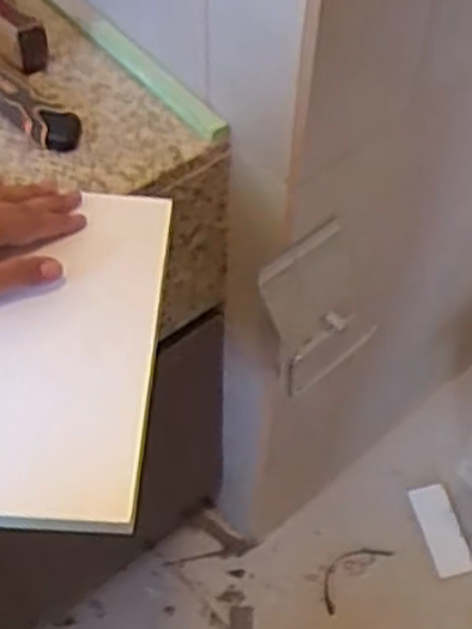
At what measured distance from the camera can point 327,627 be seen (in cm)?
141.8

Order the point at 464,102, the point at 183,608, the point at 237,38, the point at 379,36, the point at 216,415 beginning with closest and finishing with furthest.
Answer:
the point at 237,38
the point at 379,36
the point at 464,102
the point at 216,415
the point at 183,608

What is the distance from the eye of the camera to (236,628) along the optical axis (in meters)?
1.43

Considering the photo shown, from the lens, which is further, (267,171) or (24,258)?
(267,171)

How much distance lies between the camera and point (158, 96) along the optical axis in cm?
90.5

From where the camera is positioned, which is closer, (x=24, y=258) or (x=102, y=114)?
(x=24, y=258)

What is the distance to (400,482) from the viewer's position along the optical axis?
5.158 feet

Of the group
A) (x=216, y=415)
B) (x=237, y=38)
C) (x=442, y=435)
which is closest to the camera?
(x=237, y=38)

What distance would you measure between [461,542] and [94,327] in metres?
1.00

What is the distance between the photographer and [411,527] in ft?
4.99

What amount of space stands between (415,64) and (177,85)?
0.810 feet

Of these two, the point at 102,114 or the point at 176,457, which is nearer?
the point at 102,114

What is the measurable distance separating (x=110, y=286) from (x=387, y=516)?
979 mm

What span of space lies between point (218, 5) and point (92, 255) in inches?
9.61

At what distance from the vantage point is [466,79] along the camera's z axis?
982 mm

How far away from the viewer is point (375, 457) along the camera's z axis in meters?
1.60

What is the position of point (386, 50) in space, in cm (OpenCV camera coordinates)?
(15.1, -25.9, 88.8)

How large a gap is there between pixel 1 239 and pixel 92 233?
0.274 ft

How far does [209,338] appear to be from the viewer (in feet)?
3.75

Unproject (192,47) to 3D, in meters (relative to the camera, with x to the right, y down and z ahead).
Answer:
(-0.039, -0.247, 0.855)

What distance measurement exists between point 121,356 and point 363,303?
0.36 m

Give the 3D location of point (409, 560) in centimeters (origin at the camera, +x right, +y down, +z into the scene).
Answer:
(31.0, 44.0, 148.4)

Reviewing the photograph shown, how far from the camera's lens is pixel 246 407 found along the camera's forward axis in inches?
48.42
